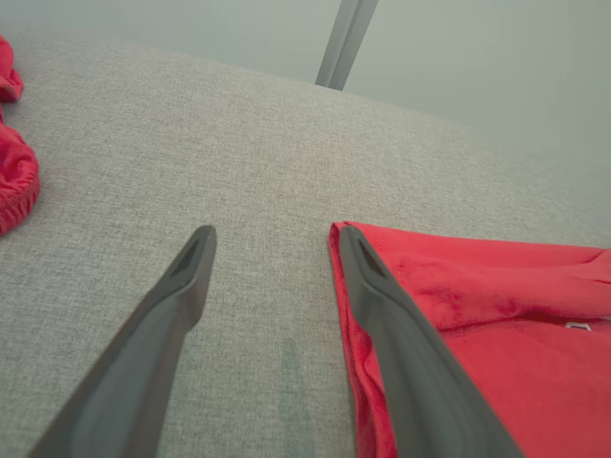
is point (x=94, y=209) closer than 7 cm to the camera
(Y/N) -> N
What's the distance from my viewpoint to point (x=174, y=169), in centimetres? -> Somewhere near 19.2 cm.
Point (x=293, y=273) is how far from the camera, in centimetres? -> Roughly 17.1 cm.
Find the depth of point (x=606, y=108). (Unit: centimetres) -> It's roughly 80.5 cm from the lens.
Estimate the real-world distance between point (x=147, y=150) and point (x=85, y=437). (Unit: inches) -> About 7.3 in, straight-line.
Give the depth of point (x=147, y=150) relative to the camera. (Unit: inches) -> Looks like 7.7 in.
